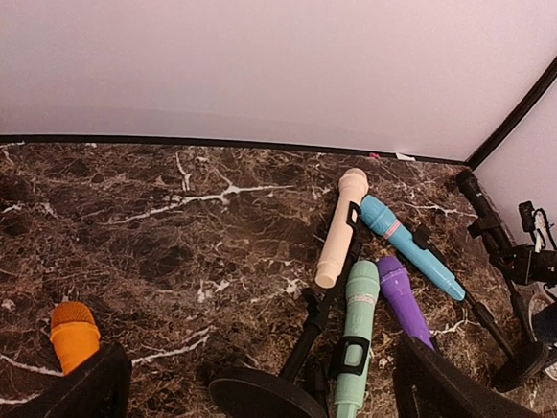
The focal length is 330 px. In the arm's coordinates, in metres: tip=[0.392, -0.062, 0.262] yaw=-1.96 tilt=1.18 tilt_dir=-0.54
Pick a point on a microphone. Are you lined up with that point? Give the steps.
Microphone: at (353, 182)
Going straight down, the gripper lands at: (174, 407)
Error right in the image ≈ 0.230 m
Error up in the image ≈ 0.321 m
Image right, in the arm's axes = (cos(yaw), sin(yaw)) = (cos(-1.96), sin(-1.96)) = (-0.379, -0.925)
Image up, in the arm's axes = (-sin(yaw), cos(yaw)) = (0.925, -0.379)
Move = error right * image right + error up * image up = 0.230 * (-0.379, -0.925) + 0.321 * (0.925, -0.379) = (0.210, -0.334) m
New position = tip + move = (0.392, -0.062) + (0.210, -0.334) = (0.602, -0.396) m
Distance to move = sqrt(0.210^2 + (-0.334)^2) = 0.395 m
Lined up (within 0.02 m)? 0.395 >= 0.02, so no
